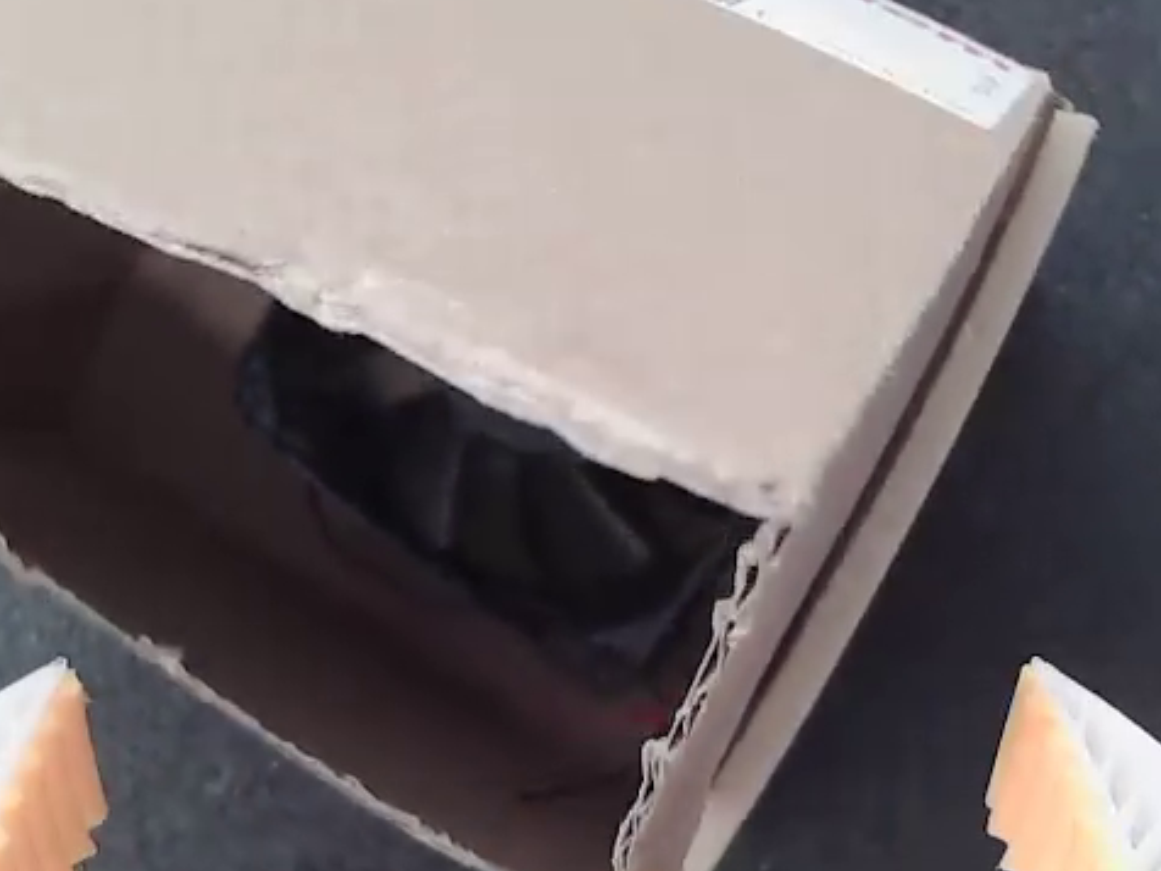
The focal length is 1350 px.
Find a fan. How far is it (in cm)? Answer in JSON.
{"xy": [586, 555], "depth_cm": 22.6}
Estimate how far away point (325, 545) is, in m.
0.264
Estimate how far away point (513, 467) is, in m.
0.230
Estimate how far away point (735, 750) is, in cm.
16.1
